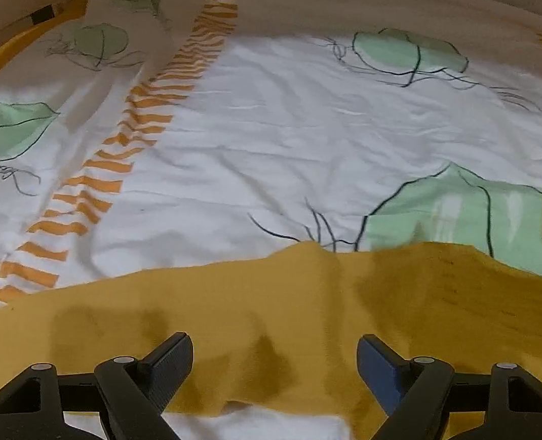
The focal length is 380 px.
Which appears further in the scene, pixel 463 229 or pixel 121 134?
pixel 121 134

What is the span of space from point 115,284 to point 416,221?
0.253 metres

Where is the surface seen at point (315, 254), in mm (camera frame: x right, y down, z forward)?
(33, 26, 277)

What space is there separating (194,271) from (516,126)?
0.438 metres

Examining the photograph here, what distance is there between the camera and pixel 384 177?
365 millimetres

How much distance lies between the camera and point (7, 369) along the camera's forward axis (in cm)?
22.2

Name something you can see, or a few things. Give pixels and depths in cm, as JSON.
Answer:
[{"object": "white sheet", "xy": [279, 134], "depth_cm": 42.9}, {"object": "small mustard-yellow knit sweater", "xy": [330, 301], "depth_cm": 25.3}]

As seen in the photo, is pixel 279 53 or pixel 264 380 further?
pixel 279 53

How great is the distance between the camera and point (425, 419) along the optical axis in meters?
0.067

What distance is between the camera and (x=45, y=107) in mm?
465

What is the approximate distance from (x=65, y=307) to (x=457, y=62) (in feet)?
2.206

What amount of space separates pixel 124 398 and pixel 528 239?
350 mm

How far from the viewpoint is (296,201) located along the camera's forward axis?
1.155 feet

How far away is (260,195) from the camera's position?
0.354 m

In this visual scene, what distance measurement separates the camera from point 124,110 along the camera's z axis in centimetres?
48.3

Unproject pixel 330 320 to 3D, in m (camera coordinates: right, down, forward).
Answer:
(0.039, 0.066, 0.241)

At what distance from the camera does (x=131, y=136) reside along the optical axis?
1.476 feet

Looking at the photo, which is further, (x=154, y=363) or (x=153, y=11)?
(x=153, y=11)
